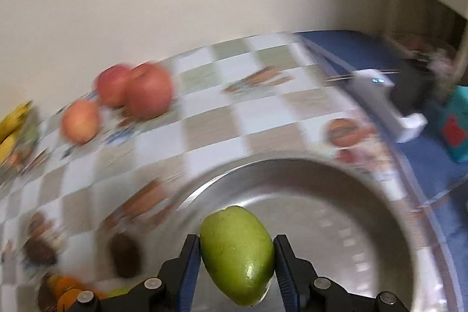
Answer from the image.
Q1. Compared to 3 inches, is the green fruit seen at (236, 245) wider? Answer yes or no.
A1. No

